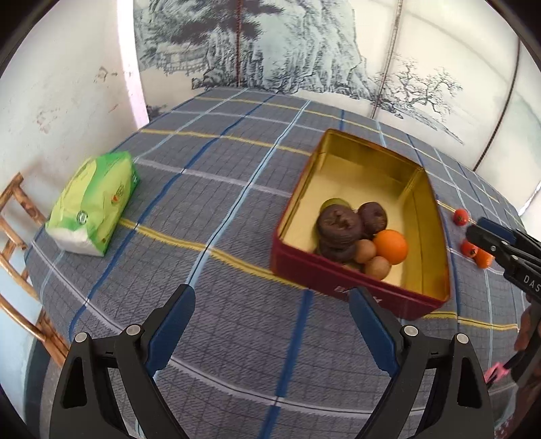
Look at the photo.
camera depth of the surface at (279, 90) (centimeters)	61.2
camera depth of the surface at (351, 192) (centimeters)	27.2
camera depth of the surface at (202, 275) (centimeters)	18.2
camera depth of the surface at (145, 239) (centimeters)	20.1
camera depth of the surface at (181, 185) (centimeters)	25.7
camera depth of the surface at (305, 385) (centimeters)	13.1
